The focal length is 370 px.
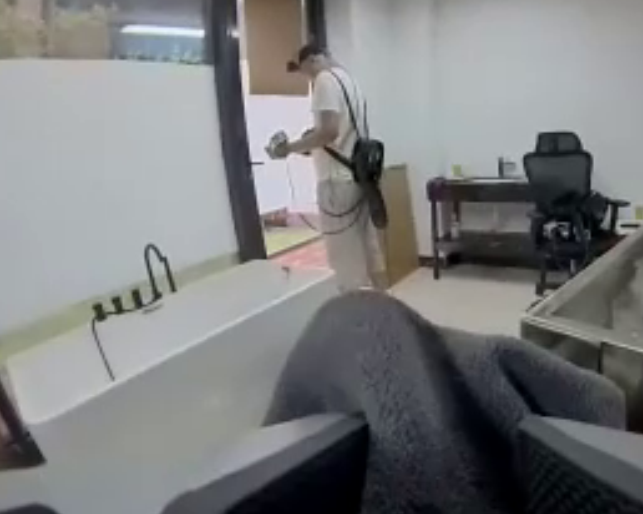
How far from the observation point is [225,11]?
7.521 feet

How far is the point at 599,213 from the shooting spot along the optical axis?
1989 millimetres

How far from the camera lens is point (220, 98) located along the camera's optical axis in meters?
2.431

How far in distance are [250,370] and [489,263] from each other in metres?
2.577

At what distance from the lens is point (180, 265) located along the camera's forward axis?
2.430 m

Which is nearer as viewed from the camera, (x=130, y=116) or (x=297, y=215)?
(x=130, y=116)

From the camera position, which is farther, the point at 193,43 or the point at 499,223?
the point at 499,223

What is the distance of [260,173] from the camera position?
2.731 metres

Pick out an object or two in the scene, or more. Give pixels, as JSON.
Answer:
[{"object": "cloth", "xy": [427, 507]}]

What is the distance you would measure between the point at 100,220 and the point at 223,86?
1.110 m

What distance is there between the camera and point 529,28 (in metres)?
2.399

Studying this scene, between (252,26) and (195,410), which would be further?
(252,26)

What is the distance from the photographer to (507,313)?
2.503 m

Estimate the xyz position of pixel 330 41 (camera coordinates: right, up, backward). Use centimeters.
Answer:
(-1.2, 174.9, -284.5)

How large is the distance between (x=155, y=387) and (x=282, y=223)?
1774 mm

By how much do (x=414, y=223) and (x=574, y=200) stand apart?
63.50 inches

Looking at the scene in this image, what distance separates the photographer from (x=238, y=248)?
8.899 ft

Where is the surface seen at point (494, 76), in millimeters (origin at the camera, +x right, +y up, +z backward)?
(1408, 1568, -2738)
